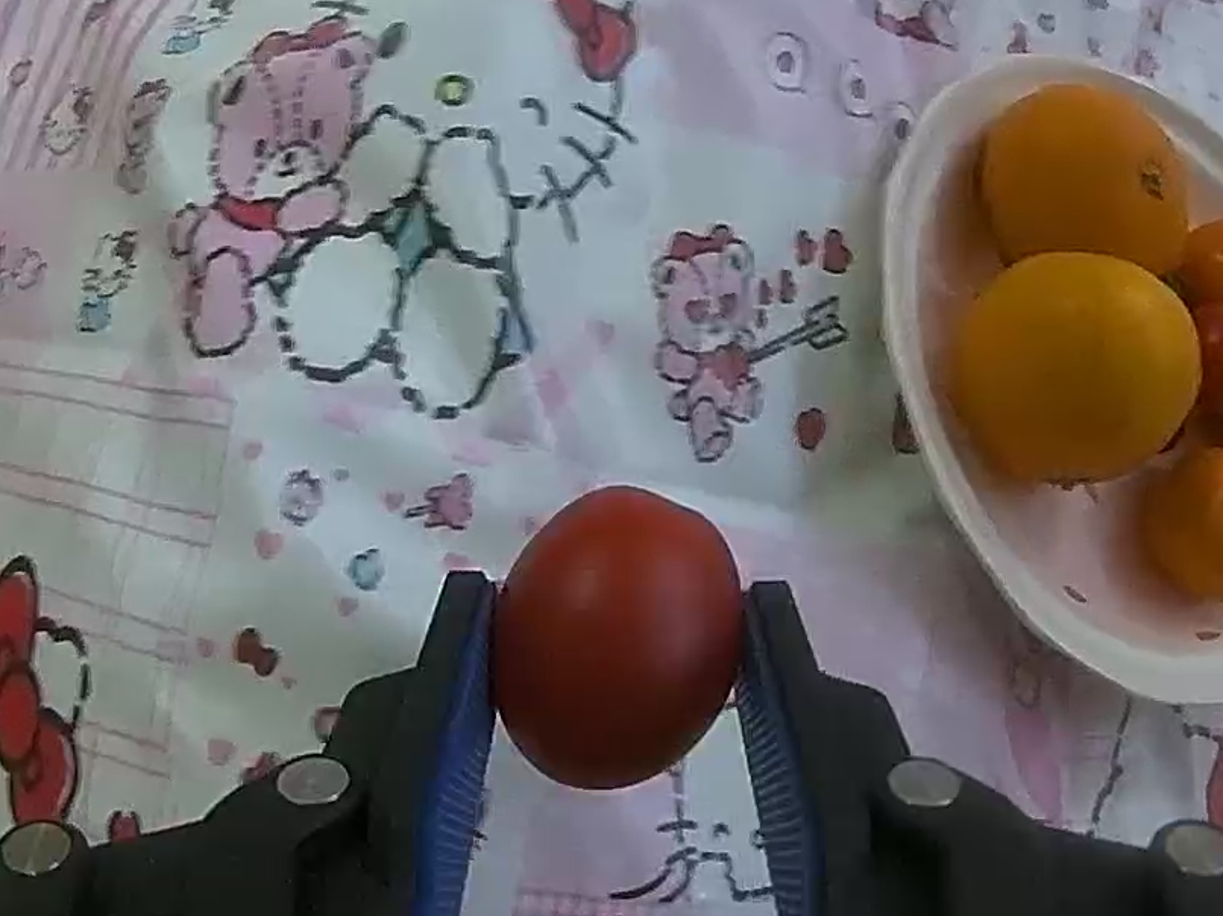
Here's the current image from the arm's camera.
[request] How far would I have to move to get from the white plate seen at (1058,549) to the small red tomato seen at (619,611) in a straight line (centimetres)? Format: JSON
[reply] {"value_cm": 16.5}
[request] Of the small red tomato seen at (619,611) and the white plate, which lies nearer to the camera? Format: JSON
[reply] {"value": "small red tomato"}
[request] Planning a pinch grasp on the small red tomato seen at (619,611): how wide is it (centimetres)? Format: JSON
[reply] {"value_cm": 3.0}
